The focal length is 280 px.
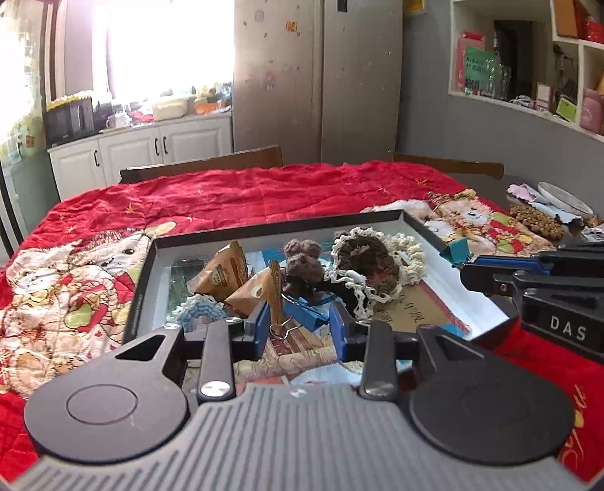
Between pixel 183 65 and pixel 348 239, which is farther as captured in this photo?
pixel 183 65

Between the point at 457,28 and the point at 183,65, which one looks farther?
the point at 183,65

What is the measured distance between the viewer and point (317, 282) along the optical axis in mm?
237

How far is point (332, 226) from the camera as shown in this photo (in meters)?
0.342

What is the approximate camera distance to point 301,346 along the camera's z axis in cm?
21.5

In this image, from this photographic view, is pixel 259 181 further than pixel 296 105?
No

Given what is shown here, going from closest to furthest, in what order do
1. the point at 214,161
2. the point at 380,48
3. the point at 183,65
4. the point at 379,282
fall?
the point at 379,282, the point at 214,161, the point at 380,48, the point at 183,65

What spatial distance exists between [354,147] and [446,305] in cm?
135.9

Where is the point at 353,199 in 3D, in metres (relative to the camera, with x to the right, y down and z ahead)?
(0.094, -0.071, 0.480)

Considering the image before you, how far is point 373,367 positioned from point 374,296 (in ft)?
0.580

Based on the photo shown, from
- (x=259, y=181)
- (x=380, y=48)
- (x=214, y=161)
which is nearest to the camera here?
(x=259, y=181)

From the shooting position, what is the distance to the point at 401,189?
0.521 m

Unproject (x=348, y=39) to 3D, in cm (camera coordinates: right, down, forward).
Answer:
(25.1, -102.7, 115.9)

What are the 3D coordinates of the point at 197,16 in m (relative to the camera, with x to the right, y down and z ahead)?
(-0.760, -1.668, 1.493)

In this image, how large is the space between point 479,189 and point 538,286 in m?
0.643

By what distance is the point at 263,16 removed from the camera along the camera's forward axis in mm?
1019

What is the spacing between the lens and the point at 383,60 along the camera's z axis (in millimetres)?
1253

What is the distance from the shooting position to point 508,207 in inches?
20.56

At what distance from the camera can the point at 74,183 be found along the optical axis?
1467 millimetres

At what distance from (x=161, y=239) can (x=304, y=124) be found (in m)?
1.230

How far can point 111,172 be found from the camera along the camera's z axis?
151.6 cm

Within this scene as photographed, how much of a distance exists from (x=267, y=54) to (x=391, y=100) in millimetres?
722

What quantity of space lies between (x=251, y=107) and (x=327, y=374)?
132.5cm
